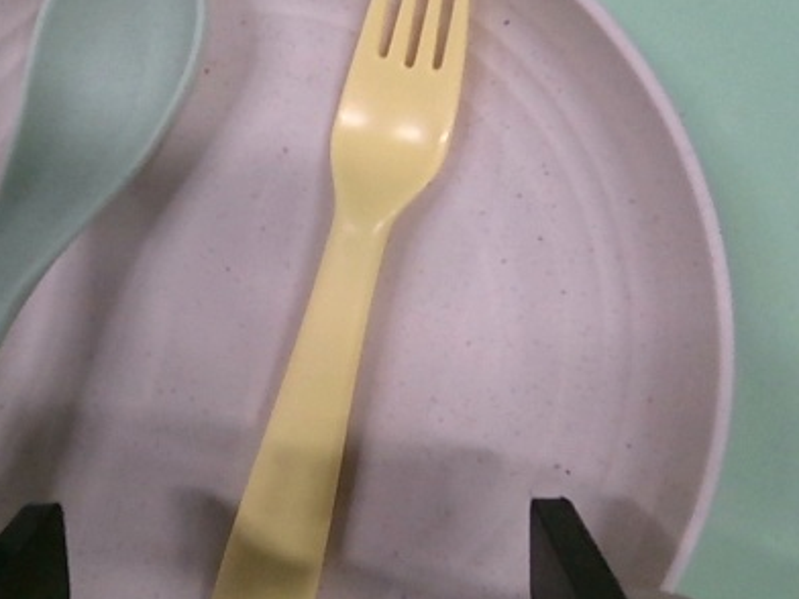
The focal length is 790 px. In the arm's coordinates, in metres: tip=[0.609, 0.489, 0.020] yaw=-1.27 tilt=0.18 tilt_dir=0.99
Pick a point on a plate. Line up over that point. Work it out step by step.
Plate: at (547, 351)
Where the gripper would land: (305, 503)
Error right in the picture ≈ 0.053 m
Error up in the picture ≈ 0.032 m
Picture right, in the arm's axes = (cos(yaw), sin(yaw)) = (cos(-1.27), sin(-1.27)) = (0.296, -0.955)
Picture up, in the arm's axes = (-sin(yaw), cos(yaw)) = (0.955, 0.296)
Move = error right × picture right + error up × picture up = 0.053 × (0.296, -0.955) + 0.032 × (0.955, 0.296) = (0.046, -0.041) m
New position = tip + move = (0.609, 0.489) + (0.046, -0.041) = (0.655, 0.448) m
Length of the move = √(0.046² + (-0.041)²) = 0.062 m
Already lined up (within 0.02 m)? 0.062 ≥ 0.02, so no
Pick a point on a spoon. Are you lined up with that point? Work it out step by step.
Spoon: at (123, 19)
Where the gripper would land: (305, 503)
Error right in the picture ≈ -0.037 m
Error up in the picture ≈ 0.105 m
Picture right, in the arm's axes = (cos(yaw), sin(yaw)) = (cos(-1.27), sin(-1.27)) = (0.296, -0.955)
Picture up, in the arm's axes = (-sin(yaw), cos(yaw)) = (0.955, 0.296)
Move = error right × picture right + error up × picture up = -0.037 × (0.296, -0.955) + 0.105 × (0.955, 0.296) = (0.089, 0.066) m
New position = tip + move = (0.609, 0.489) + (0.089, 0.066) = (0.698, 0.555) m
Length of the move = √(0.089² + 0.066²) = 0.111 m
Lined up (within 0.02 m)? 0.111 ≥ 0.02, so no
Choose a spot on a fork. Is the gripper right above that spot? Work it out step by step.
Fork: at (398, 102)
Where the gripper would land: (305, 503)
Error right in the picture ≈ 0.021 m
Error up in the picture ≈ 0.086 m
Picture right, in the arm's axes = (cos(yaw), sin(yaw)) = (cos(-1.27), sin(-1.27)) = (0.296, -0.955)
Picture up, in the arm's axes = (-sin(yaw), cos(yaw)) = (0.955, 0.296)
Move = error right × picture right + error up × picture up = 0.021 × (0.296, -0.955) + 0.086 × (0.955, 0.296) = (0.088, 0.005) m
New position = tip + move = (0.609, 0.489) + (0.088, 0.005) = (0.697, 0.494) m
Length of the move = √(0.088² + 0.005²) = 0.088 m
Lined up (within 0.02 m)? 0.088 ≥ 0.02, so no
